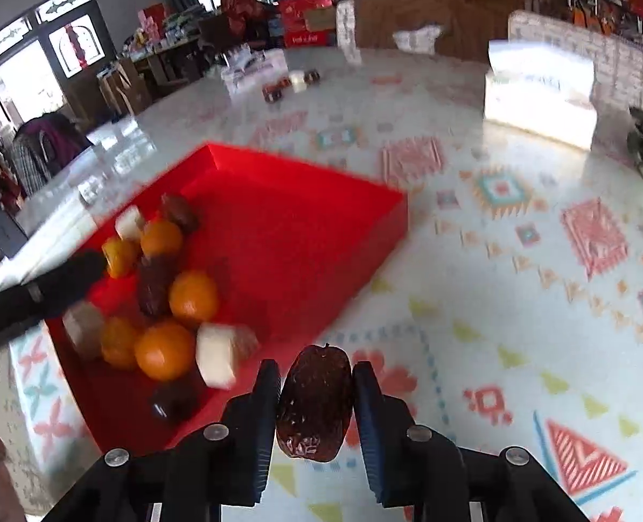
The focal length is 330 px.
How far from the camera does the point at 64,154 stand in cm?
91.0

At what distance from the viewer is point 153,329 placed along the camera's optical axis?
0.166 m

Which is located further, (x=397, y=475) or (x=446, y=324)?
(x=446, y=324)

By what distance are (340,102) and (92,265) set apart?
15.53 inches

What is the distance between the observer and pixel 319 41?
2.305m

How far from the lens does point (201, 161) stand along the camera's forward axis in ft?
1.080

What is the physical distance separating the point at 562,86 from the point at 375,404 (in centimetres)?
39.9

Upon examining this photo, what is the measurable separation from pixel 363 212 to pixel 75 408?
0.862 ft

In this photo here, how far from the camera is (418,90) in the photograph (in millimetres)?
423

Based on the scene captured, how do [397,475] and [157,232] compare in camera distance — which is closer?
[397,475]

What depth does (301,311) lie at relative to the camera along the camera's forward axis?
0.158 meters

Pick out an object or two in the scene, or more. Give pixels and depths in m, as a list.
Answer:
- tray (296, 235): 0.244 m
- wrinkled dark red date (315, 410): 0.094 m
- white tissue box (538, 96): 0.273 m

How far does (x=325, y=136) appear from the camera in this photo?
1.162 ft

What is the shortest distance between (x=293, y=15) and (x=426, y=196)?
2812 millimetres

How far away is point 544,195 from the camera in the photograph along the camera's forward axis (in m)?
0.236

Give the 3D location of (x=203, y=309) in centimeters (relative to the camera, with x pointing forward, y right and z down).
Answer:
(18.8, -7.1, 2.8)

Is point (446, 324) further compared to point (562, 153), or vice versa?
point (562, 153)

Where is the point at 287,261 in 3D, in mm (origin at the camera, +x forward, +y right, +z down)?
(228, -23, 1)
